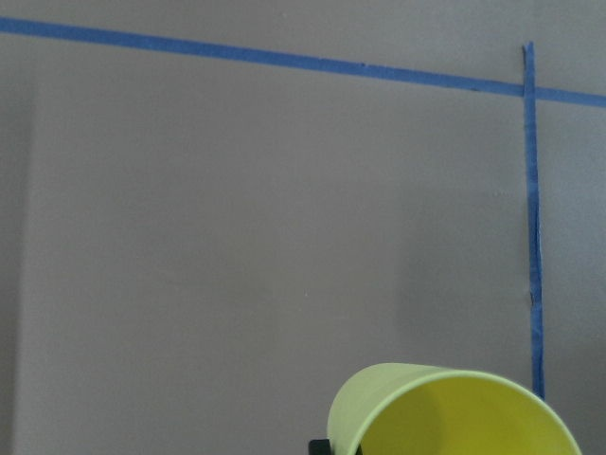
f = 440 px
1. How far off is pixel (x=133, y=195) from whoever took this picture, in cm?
27.4 cm.
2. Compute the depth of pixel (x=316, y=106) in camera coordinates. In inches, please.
12.0 in.
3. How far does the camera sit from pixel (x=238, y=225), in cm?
28.5 cm.
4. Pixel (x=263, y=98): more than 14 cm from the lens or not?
Yes.
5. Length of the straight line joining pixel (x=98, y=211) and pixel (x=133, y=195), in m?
0.023 m.
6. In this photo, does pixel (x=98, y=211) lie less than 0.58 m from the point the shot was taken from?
Yes.
